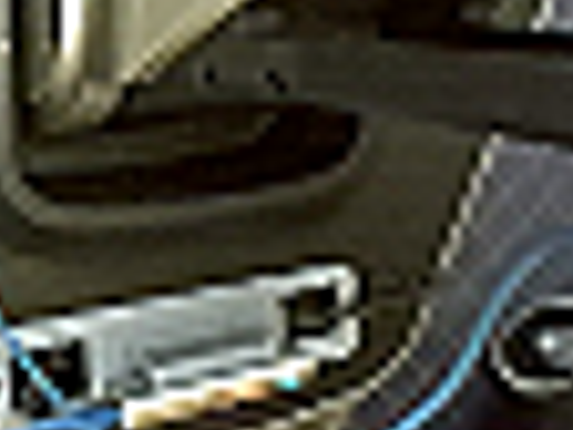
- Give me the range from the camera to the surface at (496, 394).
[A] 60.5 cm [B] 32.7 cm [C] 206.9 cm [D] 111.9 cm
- [D]
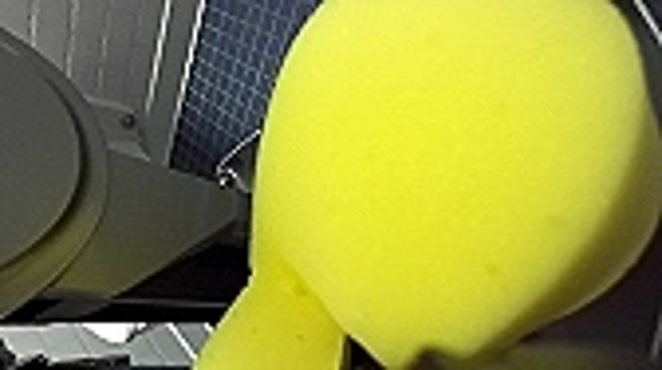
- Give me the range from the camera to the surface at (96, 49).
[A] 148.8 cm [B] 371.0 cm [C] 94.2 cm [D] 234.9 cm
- [C]
